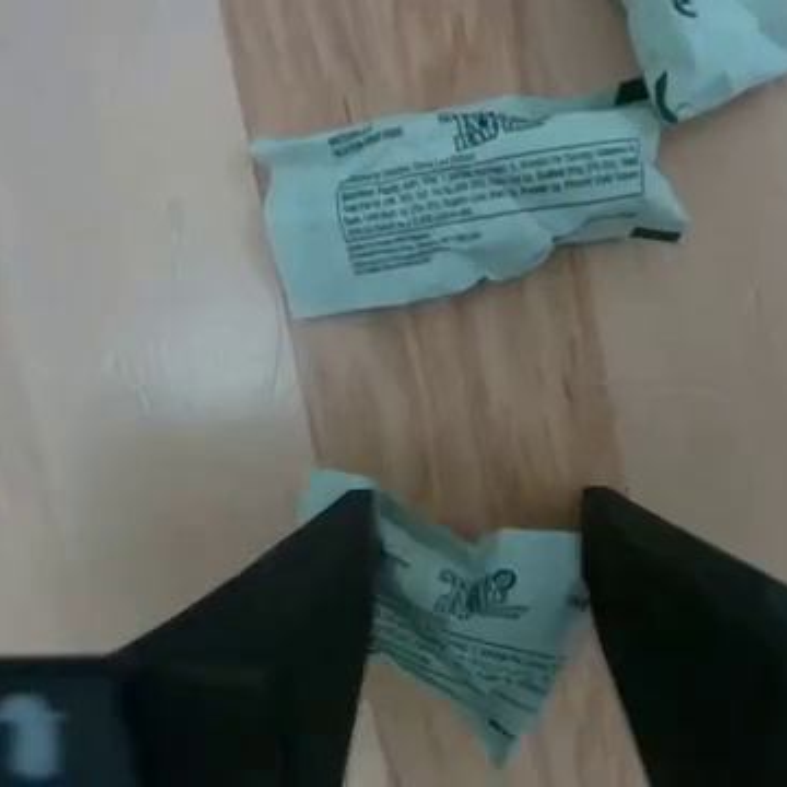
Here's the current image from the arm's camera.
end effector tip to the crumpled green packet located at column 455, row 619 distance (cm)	1.5
